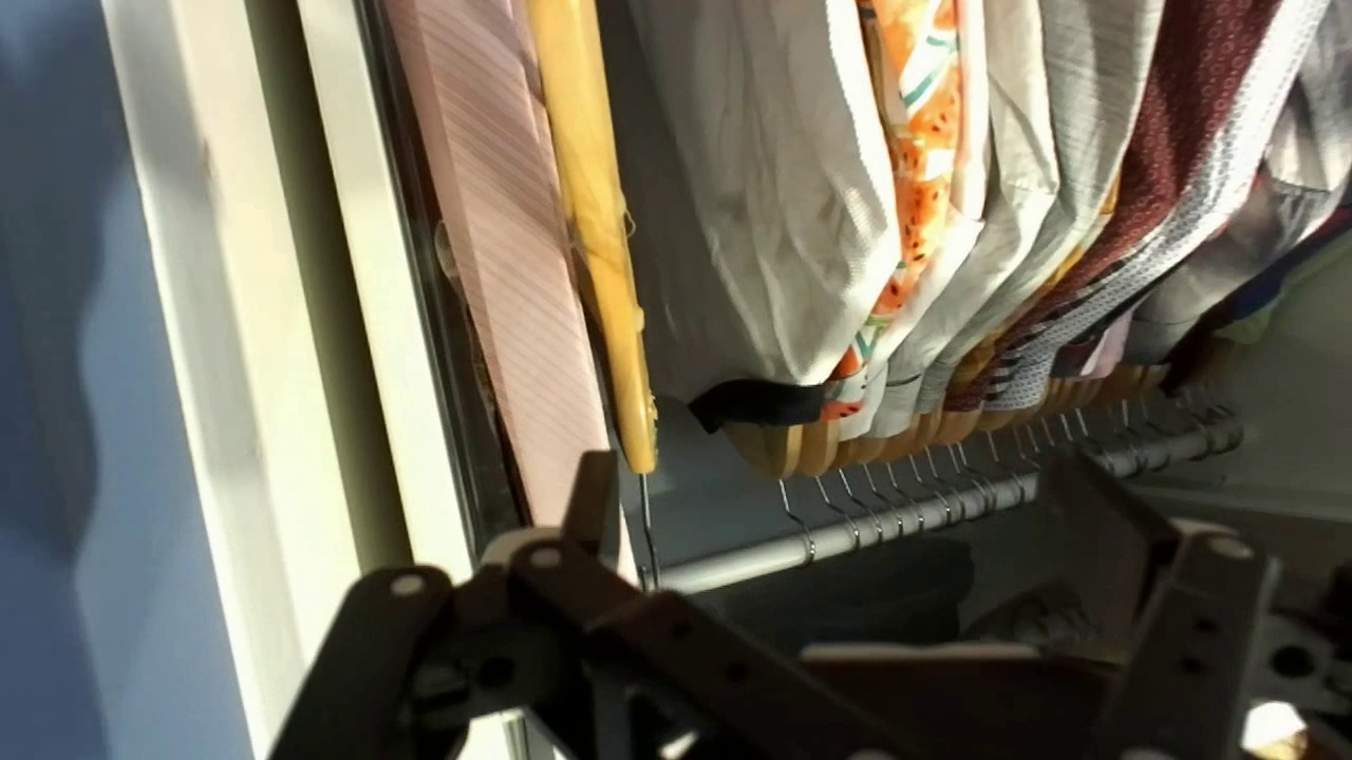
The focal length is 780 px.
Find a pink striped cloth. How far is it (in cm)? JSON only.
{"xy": [508, 264], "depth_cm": 28.6}
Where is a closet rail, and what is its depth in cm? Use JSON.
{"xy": [739, 563], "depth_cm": 60.3}
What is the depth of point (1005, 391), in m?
0.612
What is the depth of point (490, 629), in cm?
11.1
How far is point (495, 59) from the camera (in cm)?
28.4
